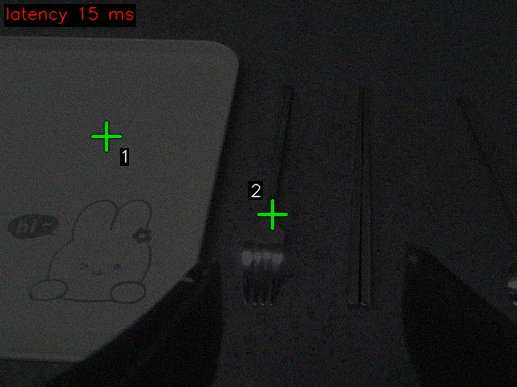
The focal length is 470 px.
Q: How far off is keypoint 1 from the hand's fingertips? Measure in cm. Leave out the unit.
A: 28.8
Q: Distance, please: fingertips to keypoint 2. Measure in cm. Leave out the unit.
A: 18.7
